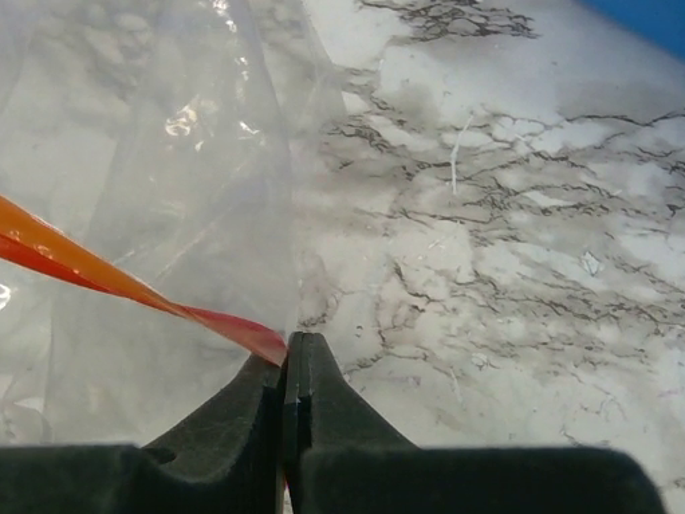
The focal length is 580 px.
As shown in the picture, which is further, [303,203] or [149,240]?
[149,240]

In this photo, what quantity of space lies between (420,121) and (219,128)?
11.5cm

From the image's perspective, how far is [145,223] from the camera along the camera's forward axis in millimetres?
338

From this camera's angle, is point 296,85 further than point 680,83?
Yes

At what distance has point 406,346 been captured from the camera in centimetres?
29.1

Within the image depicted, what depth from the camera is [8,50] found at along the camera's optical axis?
379 mm

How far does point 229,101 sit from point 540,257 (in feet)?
0.622

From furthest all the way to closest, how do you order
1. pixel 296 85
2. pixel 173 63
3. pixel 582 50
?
pixel 173 63 > pixel 296 85 > pixel 582 50

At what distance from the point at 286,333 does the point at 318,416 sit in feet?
0.724

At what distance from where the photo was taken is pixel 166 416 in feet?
1.057

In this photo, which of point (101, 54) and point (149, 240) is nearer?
point (149, 240)

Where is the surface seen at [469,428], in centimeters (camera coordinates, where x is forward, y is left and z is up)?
(27.8, -6.1, -8.2)

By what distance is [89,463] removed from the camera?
33 mm

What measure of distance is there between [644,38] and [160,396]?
1.010 feet

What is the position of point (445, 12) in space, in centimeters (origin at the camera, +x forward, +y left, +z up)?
(30.7, -5.3, 12.7)

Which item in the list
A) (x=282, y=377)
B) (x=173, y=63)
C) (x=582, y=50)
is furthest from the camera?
(x=173, y=63)

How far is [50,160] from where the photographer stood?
36.0 centimetres

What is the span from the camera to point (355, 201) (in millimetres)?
306

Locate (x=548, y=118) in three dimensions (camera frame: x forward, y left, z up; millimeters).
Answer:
(287, -100, 67)

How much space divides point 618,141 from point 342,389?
0.760 feet

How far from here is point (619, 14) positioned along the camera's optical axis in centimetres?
26.9

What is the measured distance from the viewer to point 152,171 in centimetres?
34.1

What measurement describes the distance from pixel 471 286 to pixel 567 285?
0.044 m
